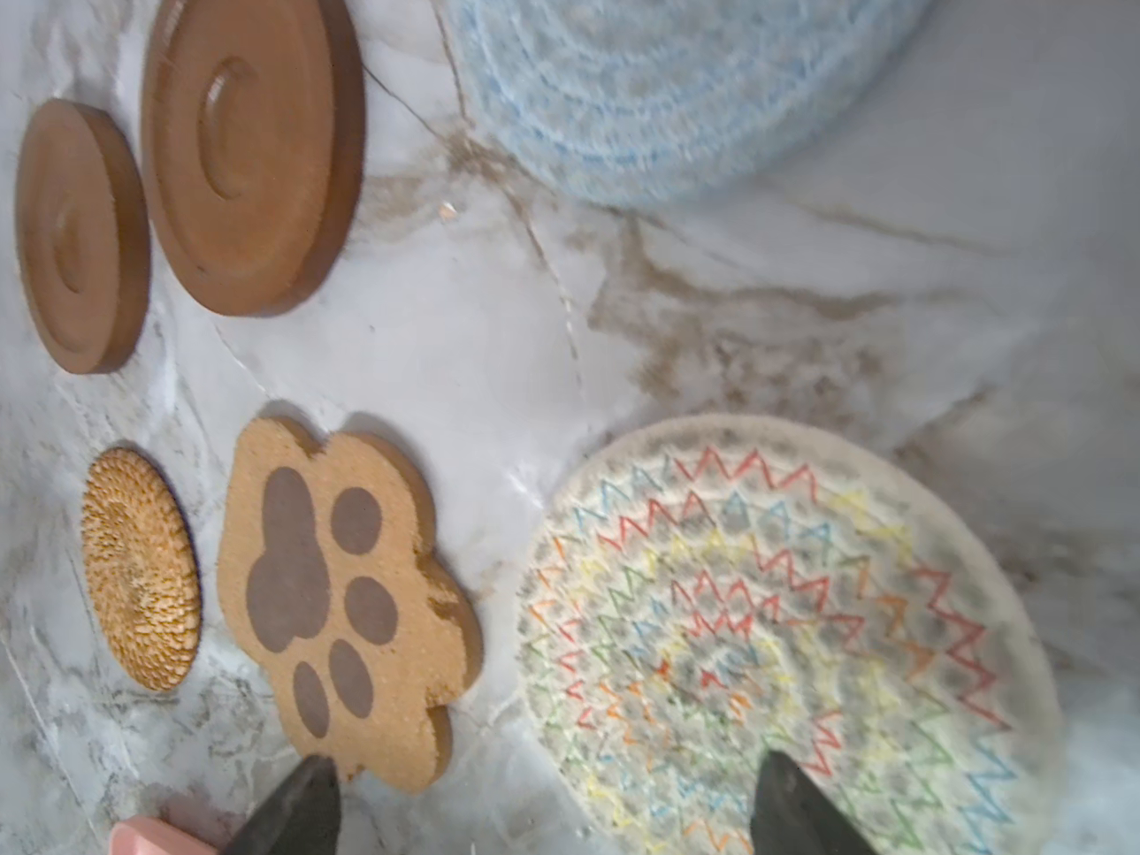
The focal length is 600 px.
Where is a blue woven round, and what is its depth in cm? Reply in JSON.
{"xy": [667, 47], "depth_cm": 11.5}
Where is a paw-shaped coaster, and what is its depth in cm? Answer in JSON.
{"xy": [348, 611], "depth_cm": 19.0}
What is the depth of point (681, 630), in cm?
12.9
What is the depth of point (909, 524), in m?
0.101
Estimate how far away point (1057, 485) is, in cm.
9.6
